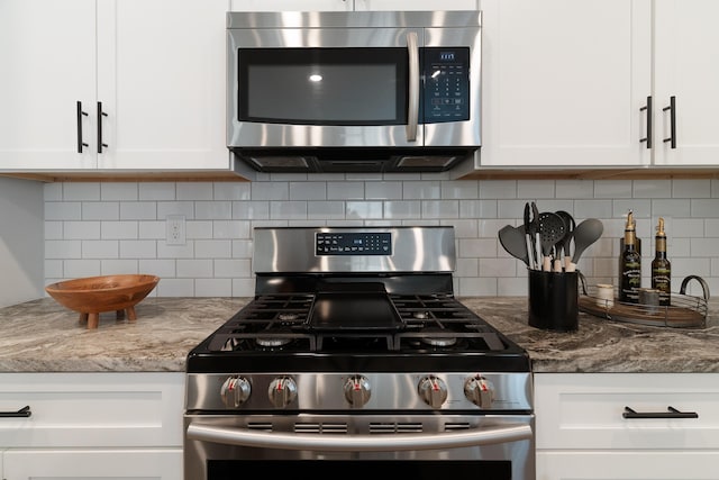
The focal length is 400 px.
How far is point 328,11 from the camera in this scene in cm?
129

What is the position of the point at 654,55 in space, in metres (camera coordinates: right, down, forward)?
(0.94, -0.59, 1.29)

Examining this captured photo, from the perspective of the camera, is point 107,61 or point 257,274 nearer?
point 107,61

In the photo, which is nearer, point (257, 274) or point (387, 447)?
point (387, 447)

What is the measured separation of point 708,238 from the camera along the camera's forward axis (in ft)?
5.39

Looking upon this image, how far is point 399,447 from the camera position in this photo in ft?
2.85

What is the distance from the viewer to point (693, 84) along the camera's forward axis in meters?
1.29

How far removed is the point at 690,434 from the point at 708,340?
10.8 inches

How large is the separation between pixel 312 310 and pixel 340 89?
69 cm

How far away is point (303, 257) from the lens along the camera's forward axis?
1583 millimetres

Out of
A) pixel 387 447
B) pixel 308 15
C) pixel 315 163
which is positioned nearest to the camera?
pixel 387 447

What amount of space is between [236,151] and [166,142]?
8.8 inches

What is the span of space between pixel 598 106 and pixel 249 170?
1.23 m

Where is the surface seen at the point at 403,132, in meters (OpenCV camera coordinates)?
(0.14, -0.34, 1.26)

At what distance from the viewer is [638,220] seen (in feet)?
5.40

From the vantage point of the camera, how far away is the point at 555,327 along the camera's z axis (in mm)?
1148

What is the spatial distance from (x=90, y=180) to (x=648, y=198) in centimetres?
227

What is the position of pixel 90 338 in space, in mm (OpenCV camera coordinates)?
(-732, 269, 1100)

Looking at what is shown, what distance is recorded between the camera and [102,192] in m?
1.64

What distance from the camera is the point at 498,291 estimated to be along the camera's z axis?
1666 millimetres

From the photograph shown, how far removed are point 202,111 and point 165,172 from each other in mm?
260

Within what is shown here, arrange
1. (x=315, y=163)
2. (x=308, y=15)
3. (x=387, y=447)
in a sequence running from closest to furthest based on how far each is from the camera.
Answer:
(x=387, y=447) → (x=308, y=15) → (x=315, y=163)
